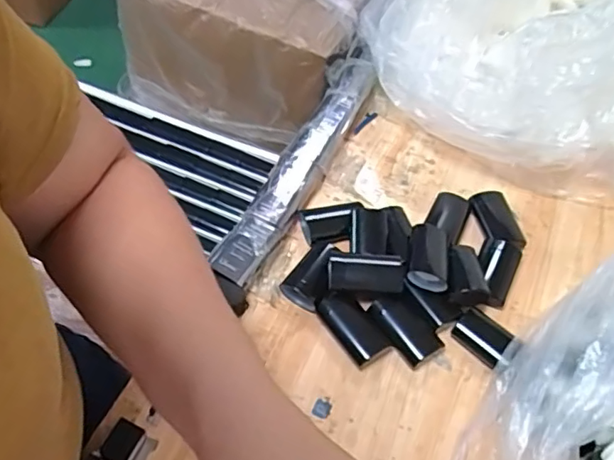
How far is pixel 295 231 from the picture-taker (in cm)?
50.7

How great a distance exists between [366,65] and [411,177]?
0.155m

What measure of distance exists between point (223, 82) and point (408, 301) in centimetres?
101.0

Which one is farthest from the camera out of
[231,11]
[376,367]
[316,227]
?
[231,11]

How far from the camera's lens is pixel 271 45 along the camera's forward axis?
1188 millimetres

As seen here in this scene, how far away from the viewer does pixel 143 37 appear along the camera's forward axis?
1.346 meters

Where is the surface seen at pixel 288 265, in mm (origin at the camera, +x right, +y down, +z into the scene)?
(-16, 31, 490)

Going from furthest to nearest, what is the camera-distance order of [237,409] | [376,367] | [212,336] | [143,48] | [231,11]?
[143,48] > [231,11] > [376,367] > [212,336] > [237,409]

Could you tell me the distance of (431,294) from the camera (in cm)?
46.4

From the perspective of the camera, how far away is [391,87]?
57.2cm

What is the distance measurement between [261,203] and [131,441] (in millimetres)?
219

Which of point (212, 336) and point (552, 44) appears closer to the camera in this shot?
point (212, 336)

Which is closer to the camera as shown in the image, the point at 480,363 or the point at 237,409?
the point at 237,409

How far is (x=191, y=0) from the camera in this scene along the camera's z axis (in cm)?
121.5

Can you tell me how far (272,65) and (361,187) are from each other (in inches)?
29.73

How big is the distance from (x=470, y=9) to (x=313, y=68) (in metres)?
0.582

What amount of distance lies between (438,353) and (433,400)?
39 mm

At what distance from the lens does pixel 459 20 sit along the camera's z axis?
62.4 cm

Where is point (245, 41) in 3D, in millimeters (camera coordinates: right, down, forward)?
(-133, -407, 1218)

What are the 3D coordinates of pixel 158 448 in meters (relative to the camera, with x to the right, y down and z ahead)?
(-0.101, 0.150, 0.385)

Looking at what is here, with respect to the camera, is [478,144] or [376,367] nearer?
[376,367]

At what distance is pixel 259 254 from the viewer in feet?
1.522

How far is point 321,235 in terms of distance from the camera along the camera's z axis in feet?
1.634
